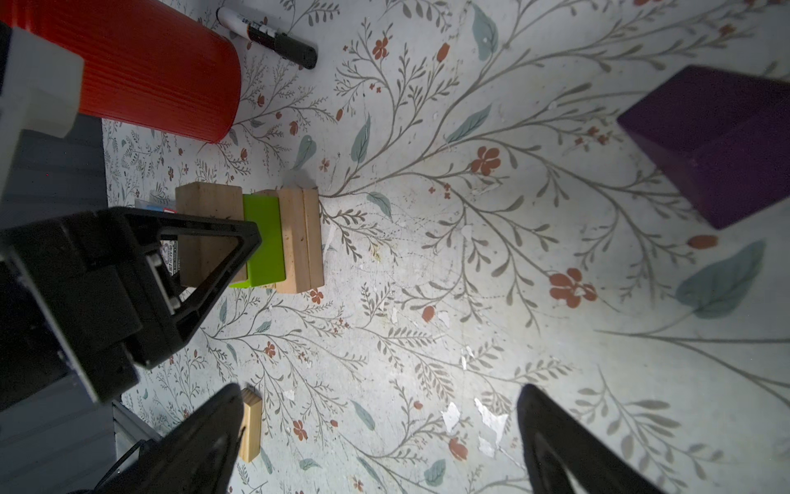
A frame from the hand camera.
Q: If some code reports x(the plain pale wood block located at (253, 404)) > x(the purple block located at (709, 126)) for this photo, which way across the image, left or right, does its x-axis run?
A) left
B) right
A: A
Q: If the image were flipped so that up becomes down, which side of the purple block located at (709, 126) would the plain pale wood block located at (253, 404) be on, left or right?
A) left
B) right
A: A
Q: Which way should the green block located at (261, 208) slide to reach the nearer side edge of the photo, right or left?
A) left
B) right
A: A
